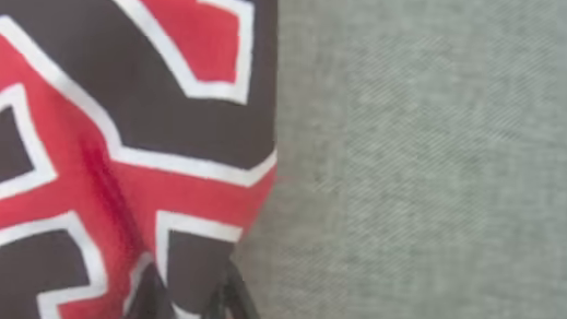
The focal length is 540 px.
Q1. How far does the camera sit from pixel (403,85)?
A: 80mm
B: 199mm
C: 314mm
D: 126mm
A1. D

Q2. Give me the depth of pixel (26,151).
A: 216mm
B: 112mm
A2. B

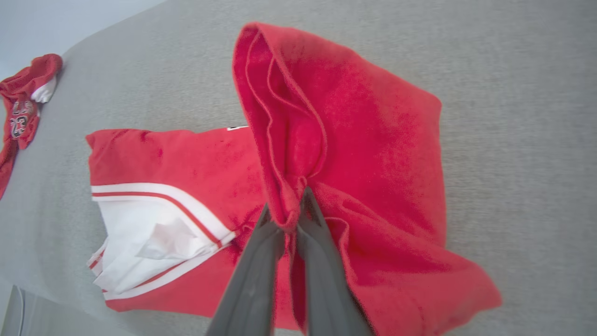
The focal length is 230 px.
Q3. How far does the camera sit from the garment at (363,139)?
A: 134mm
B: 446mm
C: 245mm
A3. A

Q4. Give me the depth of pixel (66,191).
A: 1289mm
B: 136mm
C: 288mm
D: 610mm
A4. C

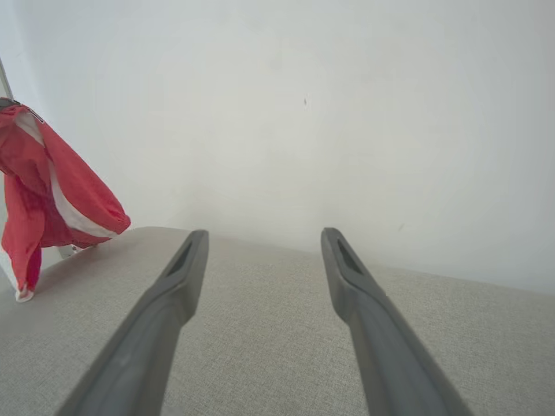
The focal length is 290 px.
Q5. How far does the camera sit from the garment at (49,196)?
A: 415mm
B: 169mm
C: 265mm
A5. A

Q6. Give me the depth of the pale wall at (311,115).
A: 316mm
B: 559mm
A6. B

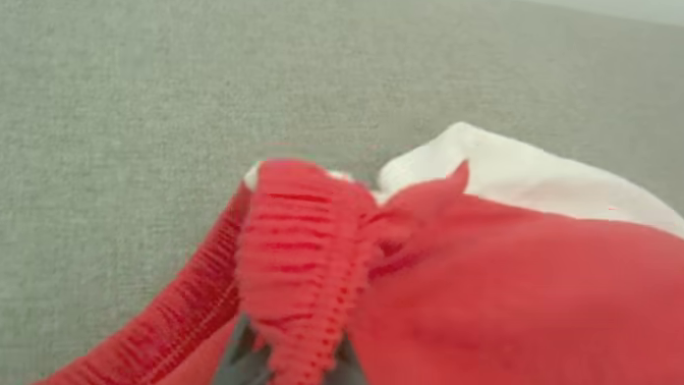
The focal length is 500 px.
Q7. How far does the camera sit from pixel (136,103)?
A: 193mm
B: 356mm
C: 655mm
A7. A

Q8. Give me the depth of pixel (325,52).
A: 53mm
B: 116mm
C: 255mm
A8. C

